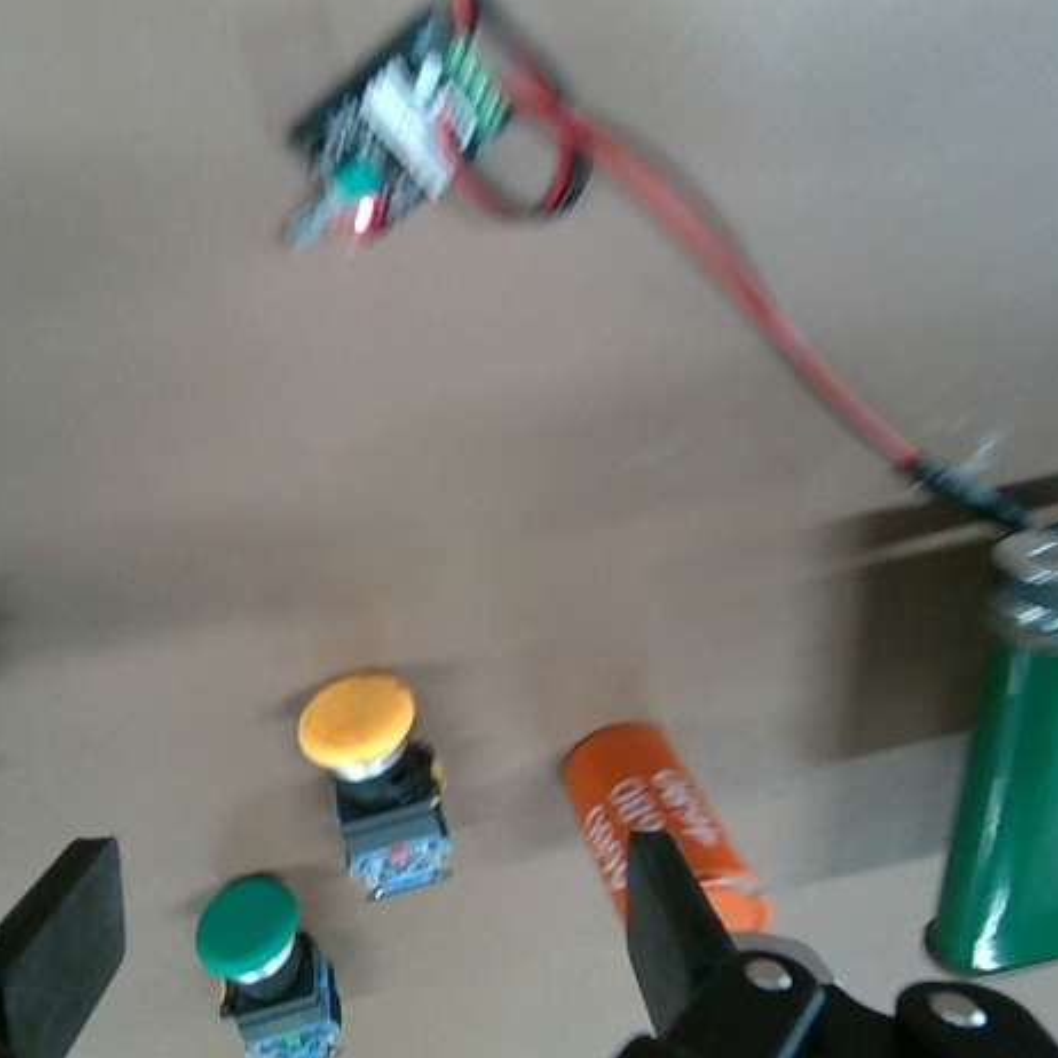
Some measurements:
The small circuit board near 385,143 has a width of 3.6 centimetres.
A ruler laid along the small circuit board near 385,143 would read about 6.6 centimetres.
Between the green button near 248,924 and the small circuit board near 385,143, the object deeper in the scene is the green button.
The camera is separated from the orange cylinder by 31.2 centimetres.
